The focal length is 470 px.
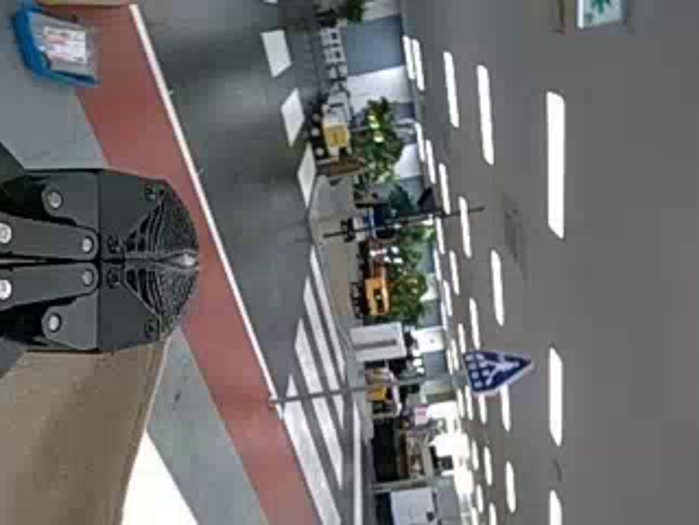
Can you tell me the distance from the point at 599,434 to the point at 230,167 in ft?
12.932

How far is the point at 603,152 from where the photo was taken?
321.8 centimetres

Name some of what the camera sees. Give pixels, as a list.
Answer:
- towel [57,427]

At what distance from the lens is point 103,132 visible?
6.861 ft

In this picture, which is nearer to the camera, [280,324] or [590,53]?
[590,53]

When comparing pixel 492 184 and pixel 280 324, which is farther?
pixel 492 184

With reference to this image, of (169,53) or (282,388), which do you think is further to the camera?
(282,388)

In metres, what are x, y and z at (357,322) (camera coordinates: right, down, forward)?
(0.162, 1.252, 9.876)

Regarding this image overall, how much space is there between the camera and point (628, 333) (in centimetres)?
332.5

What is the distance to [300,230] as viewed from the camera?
6.274m

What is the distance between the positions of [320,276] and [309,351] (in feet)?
6.136

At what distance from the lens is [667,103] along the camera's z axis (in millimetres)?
2426

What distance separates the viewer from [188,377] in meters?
2.480

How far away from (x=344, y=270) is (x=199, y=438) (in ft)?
23.224

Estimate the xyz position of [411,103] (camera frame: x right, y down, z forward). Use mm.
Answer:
(1748, -4444, 13218)

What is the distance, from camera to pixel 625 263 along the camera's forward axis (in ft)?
10.466

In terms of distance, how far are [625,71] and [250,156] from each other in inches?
121.86

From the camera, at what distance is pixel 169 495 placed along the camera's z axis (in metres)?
0.651
